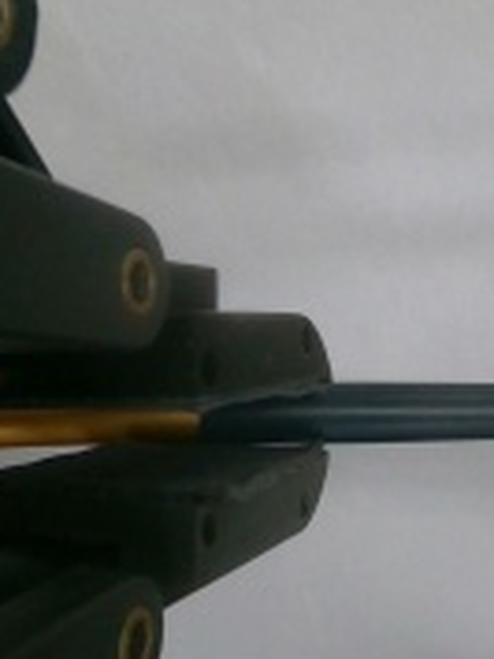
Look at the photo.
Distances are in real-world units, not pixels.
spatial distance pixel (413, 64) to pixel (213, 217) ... 5 centimetres
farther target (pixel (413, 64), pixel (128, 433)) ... pixel (413, 64)
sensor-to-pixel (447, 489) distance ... 18 centimetres
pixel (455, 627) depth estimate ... 18 centimetres
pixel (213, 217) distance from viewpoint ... 16 centimetres
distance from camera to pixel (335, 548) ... 17 centimetres
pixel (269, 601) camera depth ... 17 centimetres
